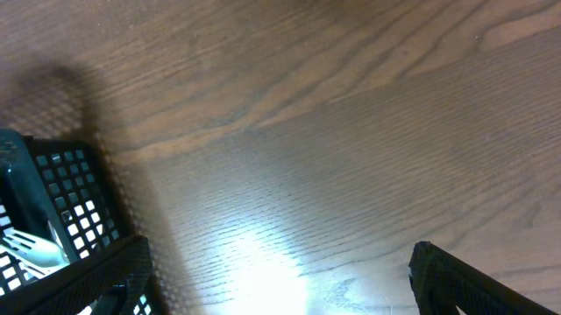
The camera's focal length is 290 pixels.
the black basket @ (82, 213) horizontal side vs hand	left
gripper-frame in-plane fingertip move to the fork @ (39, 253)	left 24.1 centimetres, down 13.6 centimetres
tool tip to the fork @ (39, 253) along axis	14.4 centimetres
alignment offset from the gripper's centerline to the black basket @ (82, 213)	left 17.0 centimetres, down 7.6 centimetres
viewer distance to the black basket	24.4 centimetres
